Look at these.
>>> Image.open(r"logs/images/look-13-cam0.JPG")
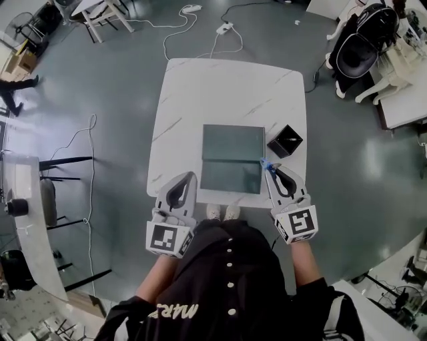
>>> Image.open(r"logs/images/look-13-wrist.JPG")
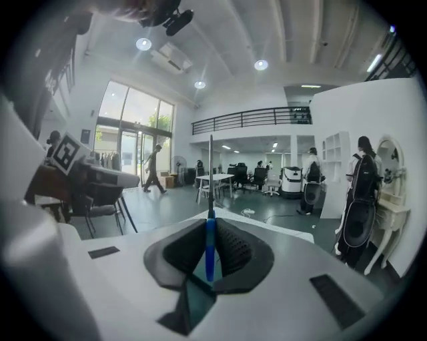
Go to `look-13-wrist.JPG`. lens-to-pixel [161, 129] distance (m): 4.5
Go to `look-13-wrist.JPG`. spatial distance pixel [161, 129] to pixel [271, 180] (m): 5.3
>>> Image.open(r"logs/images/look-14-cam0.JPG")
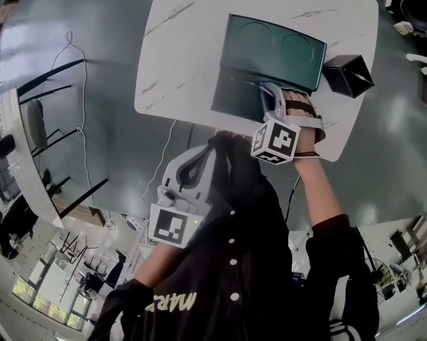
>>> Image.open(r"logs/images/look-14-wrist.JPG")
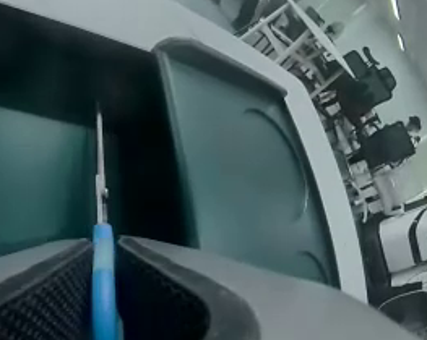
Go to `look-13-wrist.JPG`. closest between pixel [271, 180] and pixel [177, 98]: pixel [271, 180]
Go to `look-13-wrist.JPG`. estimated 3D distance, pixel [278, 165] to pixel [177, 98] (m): 8.1
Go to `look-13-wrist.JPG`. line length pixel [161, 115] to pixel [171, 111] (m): 0.7
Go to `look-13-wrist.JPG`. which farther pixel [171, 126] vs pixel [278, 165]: pixel [278, 165]
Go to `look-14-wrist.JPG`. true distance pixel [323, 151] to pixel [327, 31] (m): 7.5
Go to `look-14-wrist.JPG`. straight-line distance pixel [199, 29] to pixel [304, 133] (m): 0.3
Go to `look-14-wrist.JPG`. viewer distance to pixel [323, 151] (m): 0.5
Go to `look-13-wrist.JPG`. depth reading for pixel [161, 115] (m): 4.4
